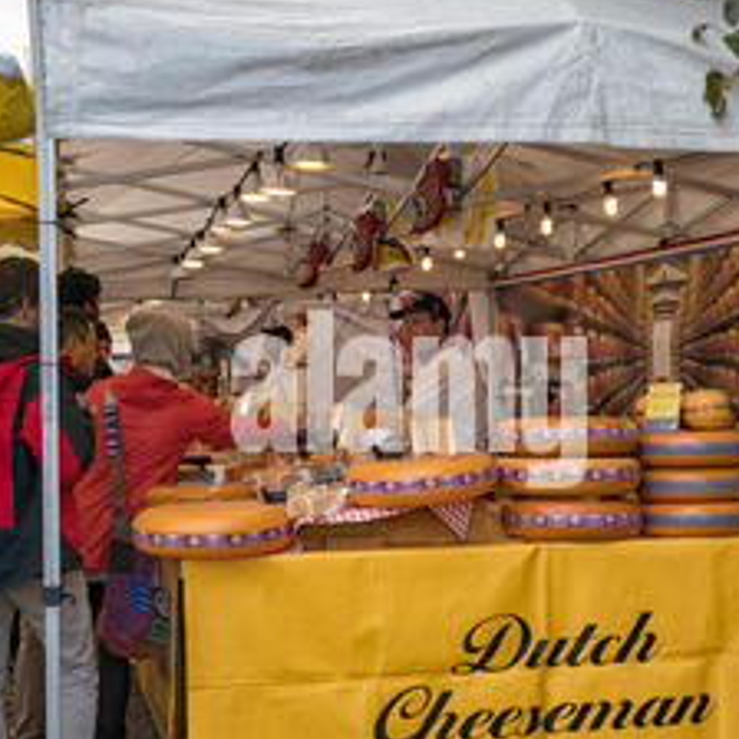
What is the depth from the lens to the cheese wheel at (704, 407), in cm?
421.5
